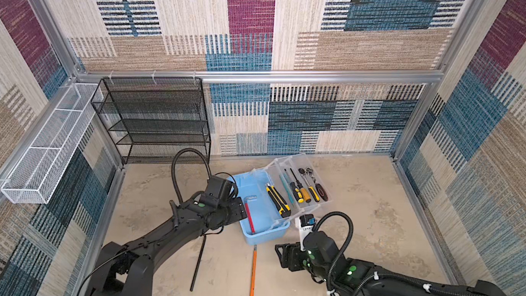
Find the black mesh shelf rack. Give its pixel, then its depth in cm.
(150, 120), 112.0 cm
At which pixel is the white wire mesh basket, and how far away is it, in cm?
(37, 173), 72.8 cm
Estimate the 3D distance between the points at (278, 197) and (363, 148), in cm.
52.2
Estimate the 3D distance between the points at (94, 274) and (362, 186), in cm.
97.1
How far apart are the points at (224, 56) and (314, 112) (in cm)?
40.2
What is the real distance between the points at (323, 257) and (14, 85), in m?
0.851
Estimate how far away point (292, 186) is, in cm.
98.7
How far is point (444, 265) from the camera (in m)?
0.969
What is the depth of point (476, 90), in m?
0.836
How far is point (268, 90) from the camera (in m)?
1.039
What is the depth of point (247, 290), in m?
0.876
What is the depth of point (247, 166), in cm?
119.3
